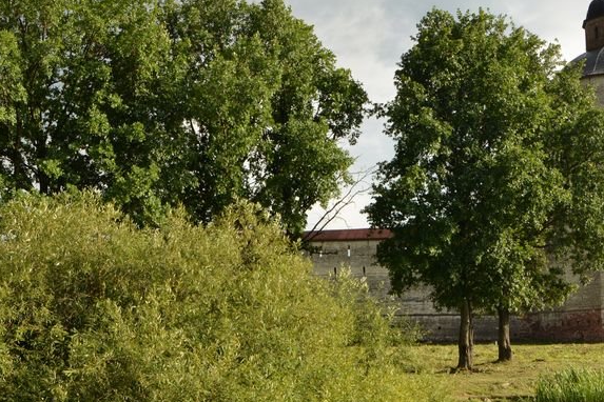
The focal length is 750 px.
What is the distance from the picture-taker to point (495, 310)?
1120 inches

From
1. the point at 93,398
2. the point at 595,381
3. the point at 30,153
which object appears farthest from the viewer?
the point at 30,153

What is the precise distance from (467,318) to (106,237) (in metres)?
16.9

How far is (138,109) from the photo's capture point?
24824mm

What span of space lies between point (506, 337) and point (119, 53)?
57.3 feet

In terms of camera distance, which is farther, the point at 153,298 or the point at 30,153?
the point at 30,153

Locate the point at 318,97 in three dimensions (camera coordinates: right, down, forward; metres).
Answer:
(0.63, -3.91, 29.03)

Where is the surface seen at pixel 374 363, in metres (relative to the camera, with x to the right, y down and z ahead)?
(1.52, 3.41, 15.56)

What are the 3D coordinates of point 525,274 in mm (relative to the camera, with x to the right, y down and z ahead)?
(7982, 2639, 26891)

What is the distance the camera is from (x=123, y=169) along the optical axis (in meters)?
23.7

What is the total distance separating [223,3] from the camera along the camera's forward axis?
1123 inches

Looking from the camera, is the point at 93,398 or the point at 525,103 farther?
the point at 525,103

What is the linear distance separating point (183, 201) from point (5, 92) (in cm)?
645

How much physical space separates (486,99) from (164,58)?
37.0ft

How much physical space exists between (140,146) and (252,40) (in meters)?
5.41

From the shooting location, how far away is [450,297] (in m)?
26.8

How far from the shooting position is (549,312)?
139 feet

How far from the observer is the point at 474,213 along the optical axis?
25525mm

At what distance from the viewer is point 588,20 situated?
4970 centimetres

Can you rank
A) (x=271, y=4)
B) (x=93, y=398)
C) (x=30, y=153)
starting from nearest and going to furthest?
(x=93, y=398) → (x=30, y=153) → (x=271, y=4)

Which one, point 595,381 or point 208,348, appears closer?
point 208,348

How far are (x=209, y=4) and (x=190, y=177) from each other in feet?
26.0

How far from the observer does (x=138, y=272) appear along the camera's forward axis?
1263cm
